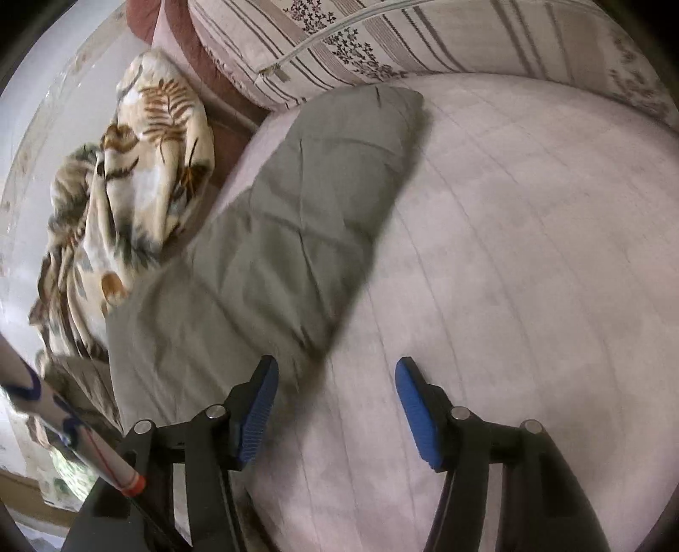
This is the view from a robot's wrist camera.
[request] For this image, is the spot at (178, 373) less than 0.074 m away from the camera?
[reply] nope
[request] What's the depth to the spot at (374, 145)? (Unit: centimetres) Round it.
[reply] around 15 cm
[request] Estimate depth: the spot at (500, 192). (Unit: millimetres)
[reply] around 112 mm
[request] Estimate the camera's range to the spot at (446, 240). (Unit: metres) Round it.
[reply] around 0.13 m
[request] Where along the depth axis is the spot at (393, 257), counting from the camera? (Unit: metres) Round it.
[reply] around 0.14 m
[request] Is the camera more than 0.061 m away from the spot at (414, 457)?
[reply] yep
